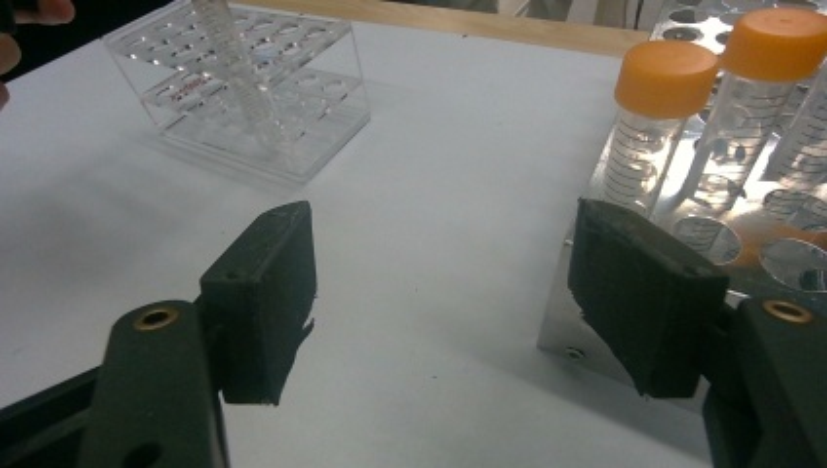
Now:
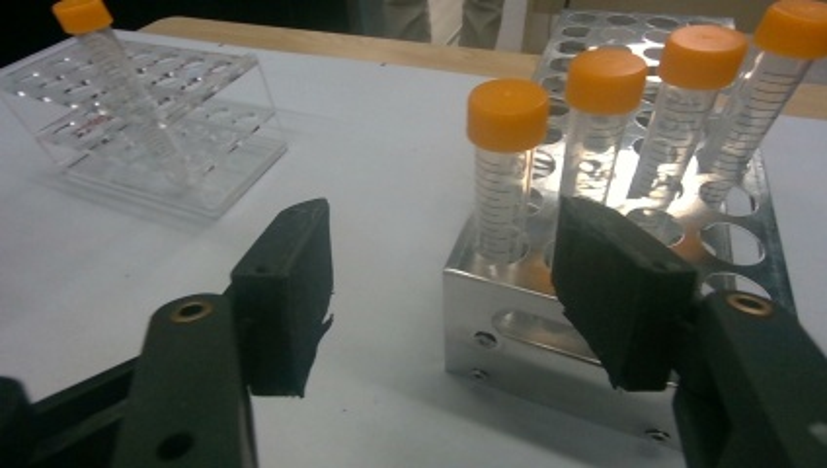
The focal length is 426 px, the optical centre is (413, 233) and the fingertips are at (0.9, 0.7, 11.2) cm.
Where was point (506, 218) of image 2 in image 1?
[639, 192]
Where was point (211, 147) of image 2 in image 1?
[302, 113]
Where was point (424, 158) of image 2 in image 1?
[510, 133]
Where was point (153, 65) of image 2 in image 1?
[250, 30]
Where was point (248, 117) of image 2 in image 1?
[336, 86]
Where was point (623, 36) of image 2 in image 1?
[748, 3]
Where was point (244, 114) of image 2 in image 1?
[331, 82]
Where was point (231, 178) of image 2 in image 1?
[317, 144]
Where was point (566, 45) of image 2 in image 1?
[675, 16]
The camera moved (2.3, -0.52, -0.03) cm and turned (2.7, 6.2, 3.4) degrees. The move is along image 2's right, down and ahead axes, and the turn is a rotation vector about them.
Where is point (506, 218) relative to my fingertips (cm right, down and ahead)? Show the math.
Match in image 1: (639, 192)
Lens distortion: small
Without the rotation = (639, 192) rotated by (-2.7, -6.2, -3.4) degrees = (580, 202)
Disparity in x = 580 - 506 = 74 px
Pixels from centre = 580 - 413 = 167 px
Depth = (focal length · move right - pixels from centre · move ahead) / disparity = (426 · 2.3 - 167 · (-0.03)) / 74 = (979.8 - (-5.01)) / 74 = 984.81 / 74 = 13.3 cm
Right of the camera = (x - centre x) · depth / focal length = (506 - 413) · 13.3 / 426 = 2.9 cm
Down from the camera = (y - centre y) · depth / focal length = (218 - 233) · 13.3 / 426 = -0.5 cm
From the fingertips = (right, down, depth) - fingertips = (2.9, -0.5, 13.3) - (0.9, 0.7, 11.2) = (2.0, -1.2, 2.1) cm
Between the fingers? no
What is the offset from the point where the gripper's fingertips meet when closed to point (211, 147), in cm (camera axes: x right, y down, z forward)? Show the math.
Match in image 1: (302, 113)
Lens distortion: small
Without the rotation = (302, 113) rotated by (-2.7, -6.2, -3.4) degrees = (246, 139)
Disparity in x = 246 - 211 = 35 px
Pixels from centre = 246 - 413 = -167 px
Depth = (focal length · move right - pixels from centre · move ahead) / disparity = (426 · 2.3 - (-167) · (-0.03)) / 35 = (979.8 - 5.01) / 35 = 974.79 / 35 = 27.9 cm
Right of the camera = (x - centre x) · depth / focal length = (211 - 413) · 27.9 / 426 = -13.2 cm
Down from the camera = (y - centre y) · depth / focal length = (147 - 233) · 27.9 / 426 = -5.6 cm
From the fingertips = (right, down, depth) - fingertips = (-13.2, -5.6, 27.9) - (0.9, 0.7, 11.2) = (-14.1, -6.3, 16.7) cm
Between the fingers? no
